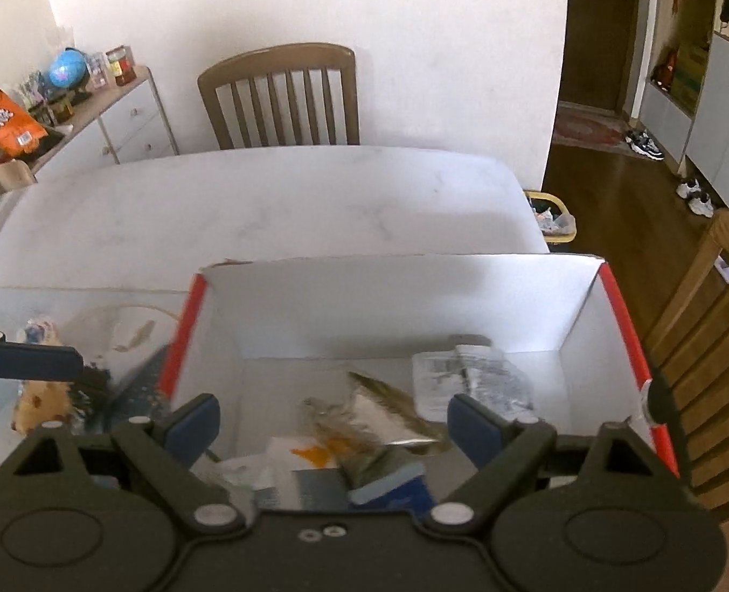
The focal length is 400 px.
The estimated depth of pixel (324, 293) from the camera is 10.7 in.
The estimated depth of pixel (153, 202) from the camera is 20.5 in.
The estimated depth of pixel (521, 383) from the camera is 10.7 in.
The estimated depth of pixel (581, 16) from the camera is 72.6 in.
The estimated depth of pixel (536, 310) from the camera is 10.9 in.
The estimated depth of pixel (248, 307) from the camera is 11.1 in.
